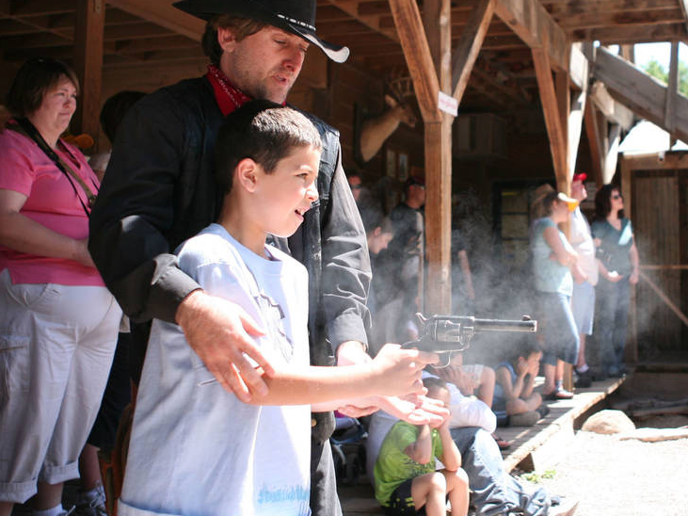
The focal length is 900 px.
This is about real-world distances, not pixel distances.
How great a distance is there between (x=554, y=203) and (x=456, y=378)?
2993 millimetres

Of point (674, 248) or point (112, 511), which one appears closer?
point (112, 511)

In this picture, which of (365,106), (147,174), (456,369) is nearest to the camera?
(147,174)

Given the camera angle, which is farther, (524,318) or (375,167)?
(375,167)

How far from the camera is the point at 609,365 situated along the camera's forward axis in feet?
31.2

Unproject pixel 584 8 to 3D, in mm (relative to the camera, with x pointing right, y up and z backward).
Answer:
(2014, 2081, -7441)

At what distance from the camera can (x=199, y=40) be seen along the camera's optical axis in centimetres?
654

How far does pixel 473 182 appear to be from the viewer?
1228cm

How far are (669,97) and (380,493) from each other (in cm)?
684

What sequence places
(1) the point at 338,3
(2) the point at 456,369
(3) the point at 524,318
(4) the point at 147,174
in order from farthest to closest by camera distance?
(1) the point at 338,3 → (2) the point at 456,369 → (3) the point at 524,318 → (4) the point at 147,174

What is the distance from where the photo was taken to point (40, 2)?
22.0ft

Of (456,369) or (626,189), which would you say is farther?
(626,189)

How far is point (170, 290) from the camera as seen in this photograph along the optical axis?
1526 mm

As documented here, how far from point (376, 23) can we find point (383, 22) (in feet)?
0.28

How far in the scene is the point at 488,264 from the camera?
12.3m

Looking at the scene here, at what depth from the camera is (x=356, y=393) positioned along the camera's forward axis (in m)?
1.56

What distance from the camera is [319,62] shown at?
313 inches

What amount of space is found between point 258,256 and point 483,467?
3.25m

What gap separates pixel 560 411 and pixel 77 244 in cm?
509

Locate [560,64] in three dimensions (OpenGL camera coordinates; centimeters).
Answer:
(192, 172, -792)

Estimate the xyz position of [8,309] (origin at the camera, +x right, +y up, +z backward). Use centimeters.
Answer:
(-111, -17, -300)

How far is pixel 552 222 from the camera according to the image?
23.4 feet

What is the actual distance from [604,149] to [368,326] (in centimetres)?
917
